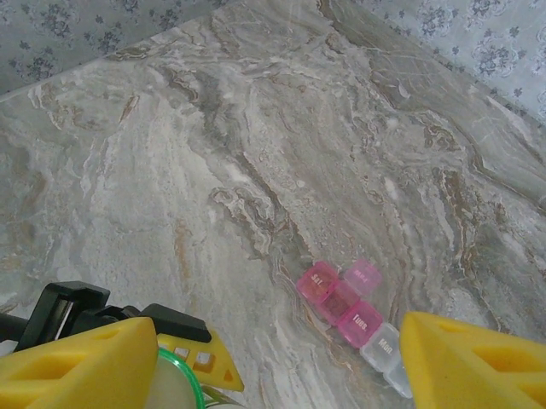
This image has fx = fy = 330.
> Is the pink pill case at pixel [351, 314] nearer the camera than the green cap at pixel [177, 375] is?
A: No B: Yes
A
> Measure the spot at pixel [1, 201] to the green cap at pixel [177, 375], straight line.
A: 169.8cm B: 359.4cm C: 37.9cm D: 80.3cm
C
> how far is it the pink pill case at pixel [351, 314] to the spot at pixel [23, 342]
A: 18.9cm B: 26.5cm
B
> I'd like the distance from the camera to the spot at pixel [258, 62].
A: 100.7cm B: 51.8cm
B
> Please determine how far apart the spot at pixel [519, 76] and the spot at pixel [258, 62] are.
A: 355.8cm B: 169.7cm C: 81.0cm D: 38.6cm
D
